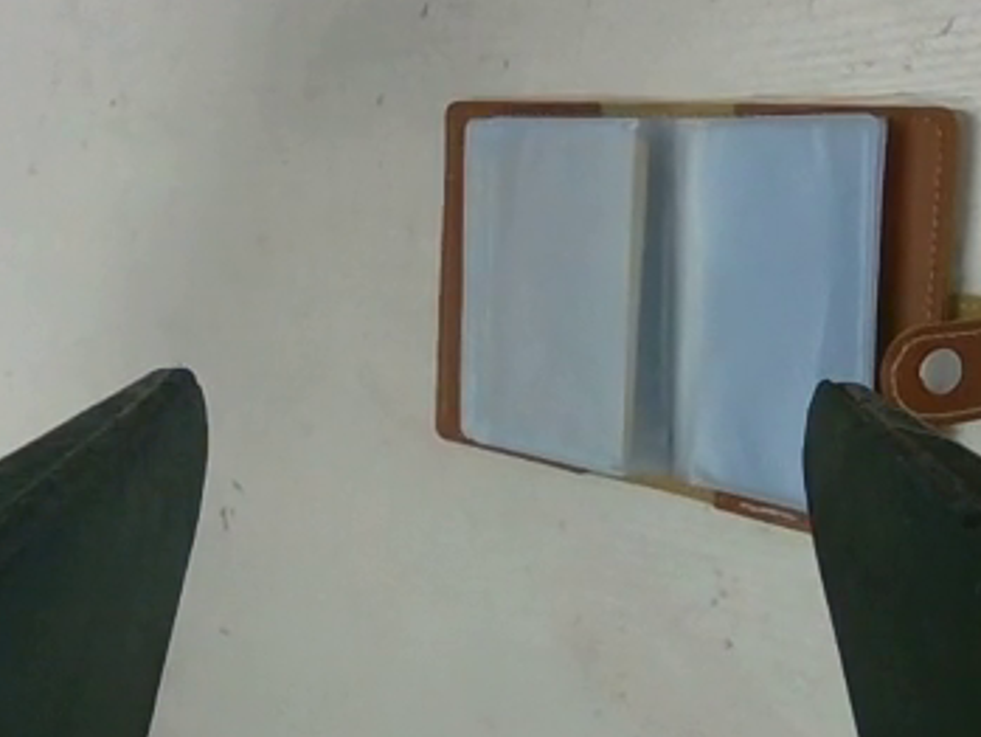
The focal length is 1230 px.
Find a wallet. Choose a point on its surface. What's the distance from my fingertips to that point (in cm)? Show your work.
Where the fingertips would meet: pixel (499, 398), depth ≈ 14.9 cm
Wallet: pixel (695, 248), depth ≈ 31.9 cm
Ahead = object depth - fingertip depth = 31.9 - 14.9 = 17.0 cm
Right of the fingertips ≈ 4.8 cm
Down from the fingertips ≈ -1.8 cm
Straight-line distance = √(ahead² + right² + down²) = √(17.0² + 4.8² + (-1.8)²) = 17.8 cm
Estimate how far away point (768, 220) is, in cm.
30.2
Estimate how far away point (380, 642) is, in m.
0.412
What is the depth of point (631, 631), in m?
0.344
